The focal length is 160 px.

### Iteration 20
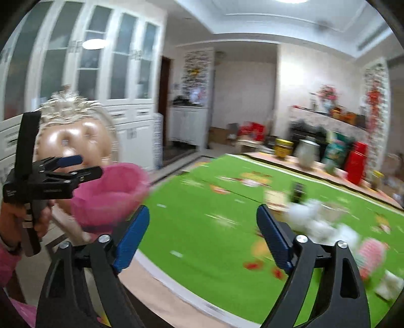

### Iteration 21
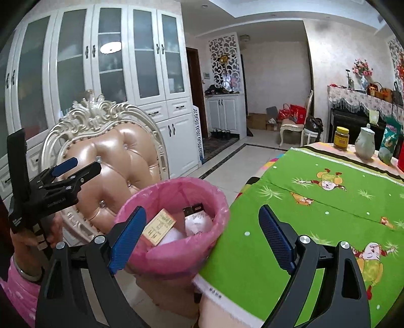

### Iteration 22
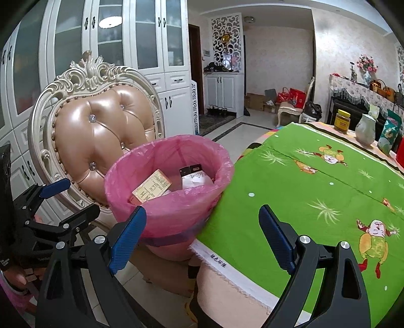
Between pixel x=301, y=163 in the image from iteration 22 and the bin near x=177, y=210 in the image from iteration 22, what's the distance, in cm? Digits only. 33.1
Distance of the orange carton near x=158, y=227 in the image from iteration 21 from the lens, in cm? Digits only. 36.5
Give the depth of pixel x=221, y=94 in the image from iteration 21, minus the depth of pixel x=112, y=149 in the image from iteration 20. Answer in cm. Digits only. 240.9
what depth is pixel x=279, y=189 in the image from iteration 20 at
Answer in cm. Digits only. 48.6
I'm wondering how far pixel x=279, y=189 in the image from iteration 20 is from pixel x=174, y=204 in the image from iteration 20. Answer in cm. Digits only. 35.0
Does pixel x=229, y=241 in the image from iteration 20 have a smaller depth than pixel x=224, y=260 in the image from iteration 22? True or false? False.
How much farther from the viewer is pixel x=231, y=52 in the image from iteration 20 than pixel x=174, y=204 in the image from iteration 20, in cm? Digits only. 261.4
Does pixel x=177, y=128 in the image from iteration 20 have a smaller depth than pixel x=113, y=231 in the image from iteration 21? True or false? False.
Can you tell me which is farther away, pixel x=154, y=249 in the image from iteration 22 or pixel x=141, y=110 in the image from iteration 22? pixel x=141, y=110 in the image from iteration 22
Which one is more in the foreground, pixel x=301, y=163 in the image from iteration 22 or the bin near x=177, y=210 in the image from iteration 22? bin near x=177, y=210 in the image from iteration 22
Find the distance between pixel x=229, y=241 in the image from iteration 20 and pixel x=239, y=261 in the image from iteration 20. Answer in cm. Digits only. 5.1
